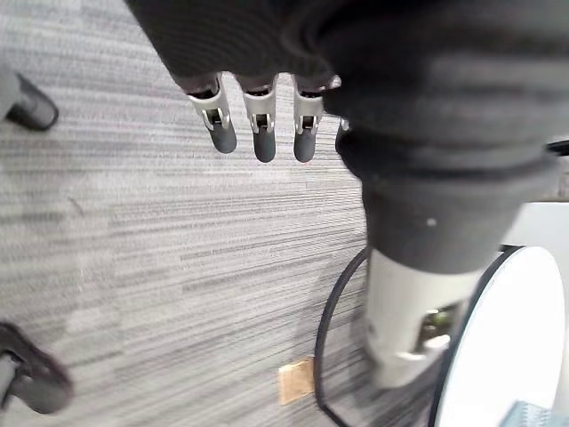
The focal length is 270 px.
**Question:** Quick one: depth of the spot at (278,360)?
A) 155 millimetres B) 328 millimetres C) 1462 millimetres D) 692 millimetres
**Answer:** D) 692 millimetres

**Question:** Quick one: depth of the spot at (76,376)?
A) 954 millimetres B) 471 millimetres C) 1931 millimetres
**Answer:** B) 471 millimetres

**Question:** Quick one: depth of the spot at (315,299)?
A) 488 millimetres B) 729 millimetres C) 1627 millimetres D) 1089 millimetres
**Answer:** B) 729 millimetres

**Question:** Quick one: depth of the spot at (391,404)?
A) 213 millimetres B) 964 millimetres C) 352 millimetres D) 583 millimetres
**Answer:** B) 964 millimetres

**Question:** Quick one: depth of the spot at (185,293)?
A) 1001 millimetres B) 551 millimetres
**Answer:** B) 551 millimetres

